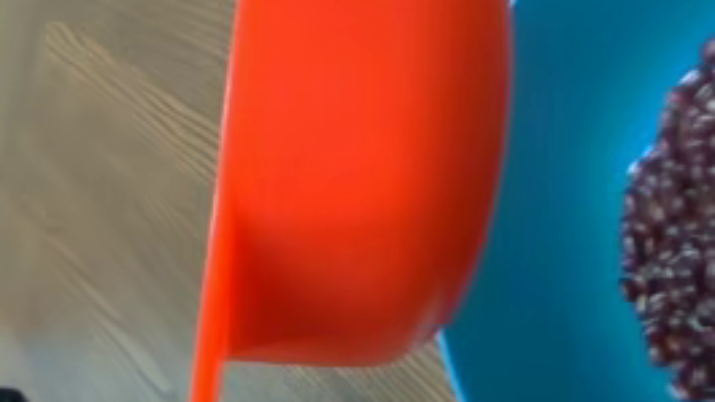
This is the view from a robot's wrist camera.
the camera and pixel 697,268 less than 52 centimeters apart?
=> Yes
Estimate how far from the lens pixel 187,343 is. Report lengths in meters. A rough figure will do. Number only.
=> 0.53
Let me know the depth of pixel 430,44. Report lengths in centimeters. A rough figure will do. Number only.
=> 10
